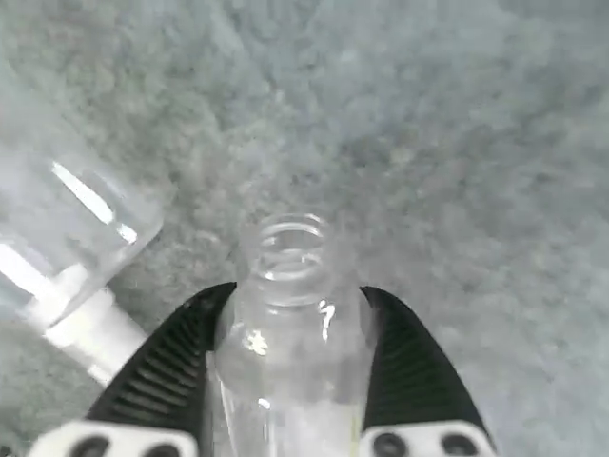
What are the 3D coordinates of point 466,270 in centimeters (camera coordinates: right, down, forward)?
(4.9, 1.3, 13.6)

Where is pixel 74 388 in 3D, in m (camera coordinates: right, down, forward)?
(-0.097, 0.065, 0.175)

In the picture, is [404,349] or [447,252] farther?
[447,252]

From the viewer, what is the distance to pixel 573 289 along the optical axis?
0.446 ft

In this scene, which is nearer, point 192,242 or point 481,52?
point 481,52

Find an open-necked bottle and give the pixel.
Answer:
(290, 333)

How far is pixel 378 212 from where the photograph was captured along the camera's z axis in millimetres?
129

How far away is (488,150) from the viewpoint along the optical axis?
0.385 ft

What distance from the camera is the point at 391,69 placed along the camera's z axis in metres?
0.11

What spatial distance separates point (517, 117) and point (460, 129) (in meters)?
0.01

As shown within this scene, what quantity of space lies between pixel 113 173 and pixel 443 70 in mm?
98

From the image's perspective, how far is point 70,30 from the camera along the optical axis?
0.11 m

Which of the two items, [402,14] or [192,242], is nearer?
[402,14]

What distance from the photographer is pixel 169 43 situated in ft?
0.36

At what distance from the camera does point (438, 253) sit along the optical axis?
0.438 feet

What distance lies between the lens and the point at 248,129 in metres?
0.12

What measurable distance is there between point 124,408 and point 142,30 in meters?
0.09
